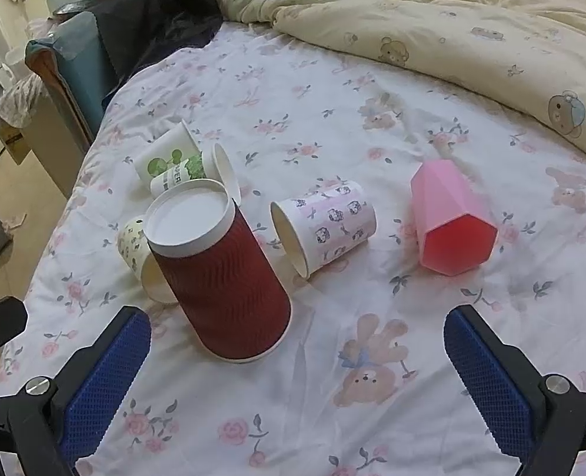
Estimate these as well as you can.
Question: What's the depth of the pink faceted cup at x=453, y=222 in this frame?
Answer: Around 252 millimetres.

Question: Is point x=399, y=415 more distant from the camera than 160 millimetres?
Answer: Yes.

Question: quick q: point x=2, y=308 farther from cam than the yellow cartoon cup at x=138, y=248?
Answer: No.

Question: Estimate how far the yellow cartoon cup at x=138, y=248 lies from point x=361, y=220 in the physical scene.
Answer: The distance is about 190 millimetres.

Question: Checking: how far is the pink-and-white cartoon cup at x=326, y=225 from my camera right now?
Answer: Estimated at 279 millimetres.

